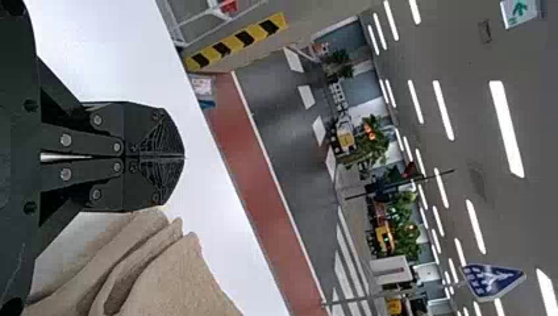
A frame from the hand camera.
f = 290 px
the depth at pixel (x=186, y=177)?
40.5 centimeters
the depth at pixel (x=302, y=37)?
251.2 centimeters
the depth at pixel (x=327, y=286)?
377.8 centimeters
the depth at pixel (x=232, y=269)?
44.0 centimeters
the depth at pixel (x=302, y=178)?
436.7 centimeters
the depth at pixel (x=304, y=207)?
400.6 centimeters
